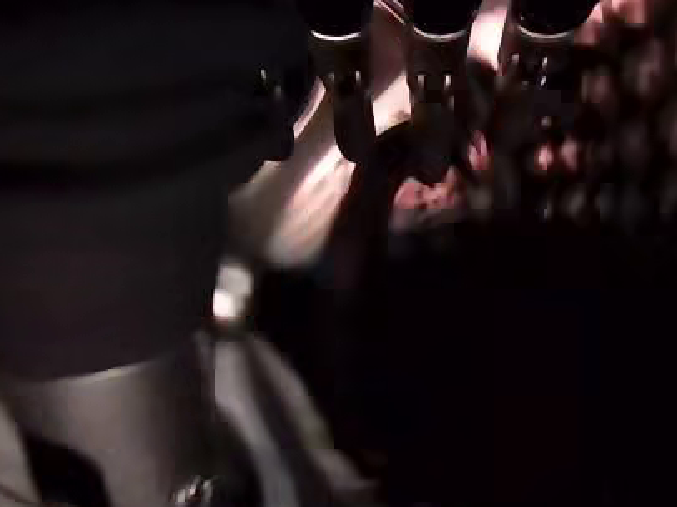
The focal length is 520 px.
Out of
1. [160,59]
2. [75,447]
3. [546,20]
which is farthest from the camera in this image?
[546,20]

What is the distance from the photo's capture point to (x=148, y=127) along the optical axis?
0.176 ft

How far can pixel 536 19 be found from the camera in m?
0.105

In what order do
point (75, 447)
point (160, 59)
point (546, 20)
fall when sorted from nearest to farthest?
point (160, 59)
point (75, 447)
point (546, 20)

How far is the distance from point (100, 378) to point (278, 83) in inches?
1.68

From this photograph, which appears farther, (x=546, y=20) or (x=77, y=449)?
(x=546, y=20)

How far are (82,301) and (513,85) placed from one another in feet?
0.456

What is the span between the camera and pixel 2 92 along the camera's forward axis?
47 millimetres

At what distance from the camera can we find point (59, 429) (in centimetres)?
7.0

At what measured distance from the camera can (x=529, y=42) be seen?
11.4 centimetres

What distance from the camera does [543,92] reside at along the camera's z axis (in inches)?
6.44

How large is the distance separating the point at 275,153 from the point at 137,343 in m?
0.030

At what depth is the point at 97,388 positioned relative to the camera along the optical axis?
6.8 cm

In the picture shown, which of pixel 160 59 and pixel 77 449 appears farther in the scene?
pixel 77 449

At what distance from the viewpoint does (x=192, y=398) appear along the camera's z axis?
0.251ft

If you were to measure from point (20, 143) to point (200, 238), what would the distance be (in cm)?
2.1

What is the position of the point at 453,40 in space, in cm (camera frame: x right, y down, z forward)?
(2.3, -4.3, 10.9)

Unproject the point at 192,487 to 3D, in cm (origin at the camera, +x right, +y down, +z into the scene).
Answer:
(-2.3, 3.8, 8.3)

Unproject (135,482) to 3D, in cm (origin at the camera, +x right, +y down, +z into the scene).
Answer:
(-3.0, 3.4, 7.7)

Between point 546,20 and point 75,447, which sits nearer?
point 75,447

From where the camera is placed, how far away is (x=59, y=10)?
4.5cm
